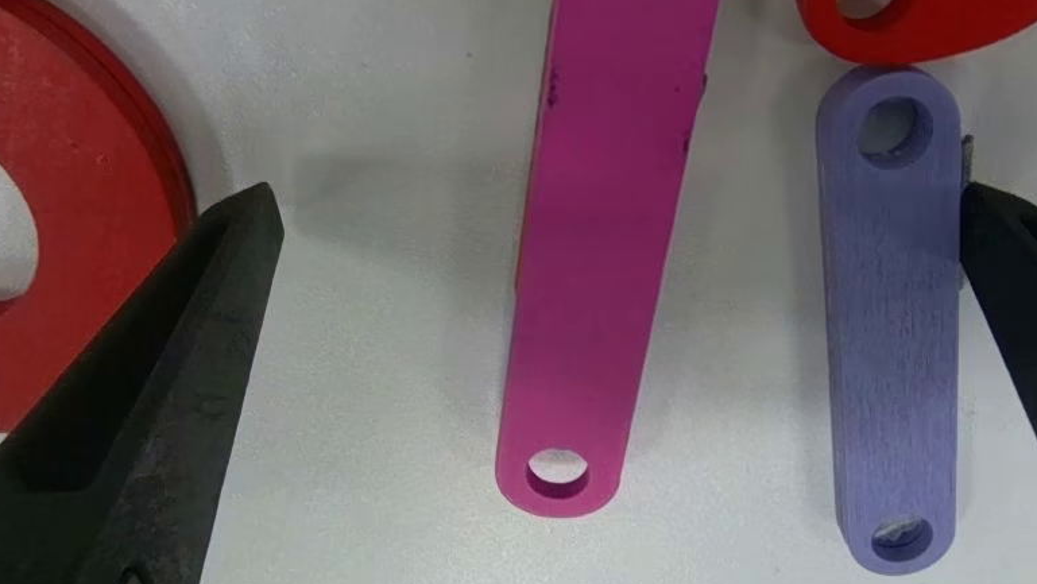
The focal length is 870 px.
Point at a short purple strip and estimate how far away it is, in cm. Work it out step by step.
Pixel: (889, 324)
Opposite edges: (827, 323), (958, 319)
Apparent size = sqrt((958 - 827)^2 + (323 - 319)^2) = 131 px
Actual size ≈ 1.9 cm
Depth = focal length * actual size / apparent size = 870 * 1.9 / 131 = 12.6 cm
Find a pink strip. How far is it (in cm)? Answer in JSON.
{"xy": [622, 109], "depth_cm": 11.3}
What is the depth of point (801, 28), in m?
0.12
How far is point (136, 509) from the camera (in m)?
0.08
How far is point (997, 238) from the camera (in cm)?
10.9
